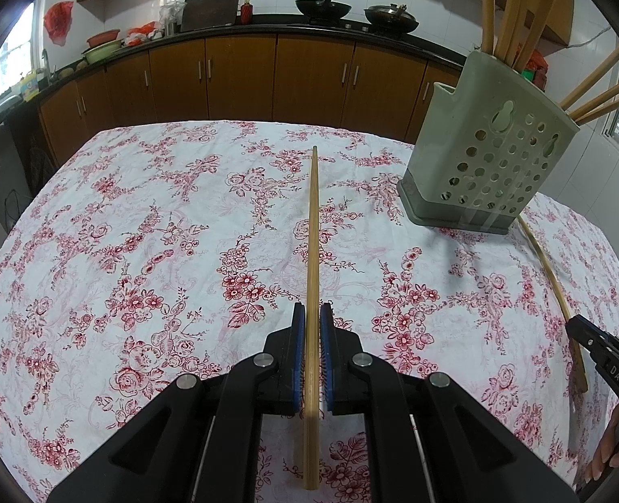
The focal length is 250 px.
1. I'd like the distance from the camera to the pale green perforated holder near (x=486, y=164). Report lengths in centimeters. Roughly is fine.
Roughly 14cm.
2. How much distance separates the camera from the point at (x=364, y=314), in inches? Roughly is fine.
Roughly 5in.
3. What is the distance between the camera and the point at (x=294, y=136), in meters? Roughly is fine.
Roughly 0.26m.
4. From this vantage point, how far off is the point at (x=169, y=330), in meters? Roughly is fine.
Roughly 0.11m.
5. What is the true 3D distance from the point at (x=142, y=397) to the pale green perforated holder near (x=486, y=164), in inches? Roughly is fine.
Roughly 10in.
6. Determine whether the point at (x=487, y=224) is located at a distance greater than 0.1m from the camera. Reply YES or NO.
YES.
